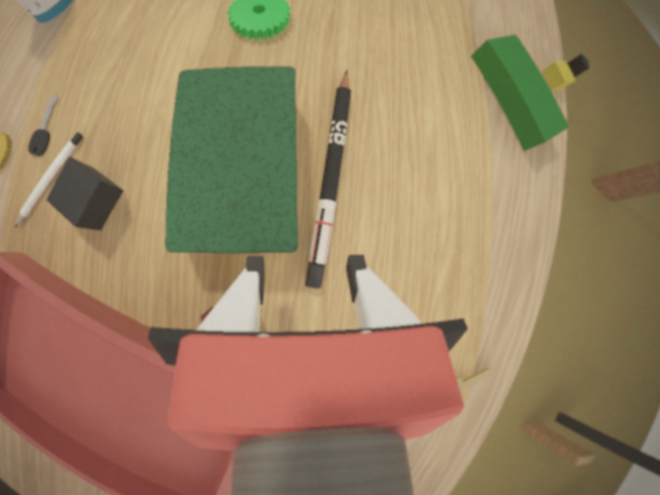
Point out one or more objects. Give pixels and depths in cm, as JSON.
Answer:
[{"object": "key", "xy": [42, 133], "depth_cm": 15.2}, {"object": "tray", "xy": [89, 392], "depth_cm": 15.9}, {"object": "block", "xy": [83, 195], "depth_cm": 13.6}, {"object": "sponge", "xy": [233, 162], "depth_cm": 14.6}, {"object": "gear", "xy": [259, 23], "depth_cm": 17.5}, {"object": "pen", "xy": [330, 186], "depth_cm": 18.2}]

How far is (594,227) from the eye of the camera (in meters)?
1.410

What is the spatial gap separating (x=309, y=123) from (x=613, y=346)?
2.490 metres

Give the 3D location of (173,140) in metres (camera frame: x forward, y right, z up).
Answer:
(0.140, -0.080, 0.055)

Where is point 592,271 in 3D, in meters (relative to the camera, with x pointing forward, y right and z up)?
(1.404, 1.569, -0.174)

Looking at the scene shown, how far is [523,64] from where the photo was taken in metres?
0.194

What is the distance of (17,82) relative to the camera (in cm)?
14.7

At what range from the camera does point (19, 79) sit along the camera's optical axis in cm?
14.8

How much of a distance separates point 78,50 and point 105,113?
0.267 ft

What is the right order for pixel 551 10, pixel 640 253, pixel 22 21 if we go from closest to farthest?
pixel 22 21 → pixel 551 10 → pixel 640 253

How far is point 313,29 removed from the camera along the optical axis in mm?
192

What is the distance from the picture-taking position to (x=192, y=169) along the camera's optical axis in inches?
5.59

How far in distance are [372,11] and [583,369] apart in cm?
218.1

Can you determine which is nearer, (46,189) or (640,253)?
(46,189)

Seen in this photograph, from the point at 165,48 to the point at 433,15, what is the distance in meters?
0.226

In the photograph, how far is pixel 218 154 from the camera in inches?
5.68

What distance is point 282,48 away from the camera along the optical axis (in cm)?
18.8

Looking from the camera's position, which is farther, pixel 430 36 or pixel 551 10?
pixel 551 10
